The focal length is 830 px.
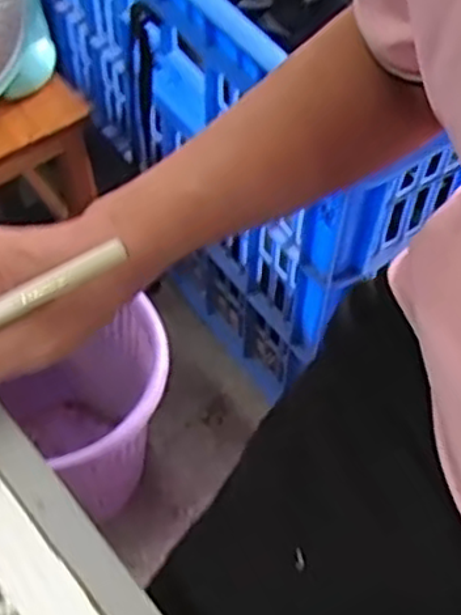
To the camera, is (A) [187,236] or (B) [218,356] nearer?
(A) [187,236]

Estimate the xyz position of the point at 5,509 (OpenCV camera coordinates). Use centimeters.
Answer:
(-8.5, 7.7, 30.4)

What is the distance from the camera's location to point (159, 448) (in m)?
1.133

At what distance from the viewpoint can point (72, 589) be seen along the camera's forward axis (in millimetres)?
288

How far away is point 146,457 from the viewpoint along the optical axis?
3.703 feet

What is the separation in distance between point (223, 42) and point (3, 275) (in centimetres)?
49.9

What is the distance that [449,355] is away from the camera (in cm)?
38.6

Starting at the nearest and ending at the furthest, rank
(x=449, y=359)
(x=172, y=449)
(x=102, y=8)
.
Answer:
1. (x=449, y=359)
2. (x=102, y=8)
3. (x=172, y=449)

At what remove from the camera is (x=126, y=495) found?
1.100 metres

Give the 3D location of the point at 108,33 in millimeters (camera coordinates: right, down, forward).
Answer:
(-149, -329, 1012)

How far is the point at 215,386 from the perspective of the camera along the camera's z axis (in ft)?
3.856

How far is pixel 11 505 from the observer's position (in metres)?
0.305

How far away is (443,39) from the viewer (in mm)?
262

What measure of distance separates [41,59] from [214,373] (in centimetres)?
49.6

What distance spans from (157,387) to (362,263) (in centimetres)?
24.5

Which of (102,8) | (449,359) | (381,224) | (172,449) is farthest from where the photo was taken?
(172,449)

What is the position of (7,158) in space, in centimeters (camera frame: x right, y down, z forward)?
(-23.4, -15.5, 86.5)

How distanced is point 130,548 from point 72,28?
0.658 metres

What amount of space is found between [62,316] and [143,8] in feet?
1.887

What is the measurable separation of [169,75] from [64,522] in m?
0.662

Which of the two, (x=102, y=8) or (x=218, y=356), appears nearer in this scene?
(x=102, y=8)

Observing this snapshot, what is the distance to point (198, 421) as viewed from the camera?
3.754ft

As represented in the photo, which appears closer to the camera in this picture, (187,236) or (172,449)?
(187,236)
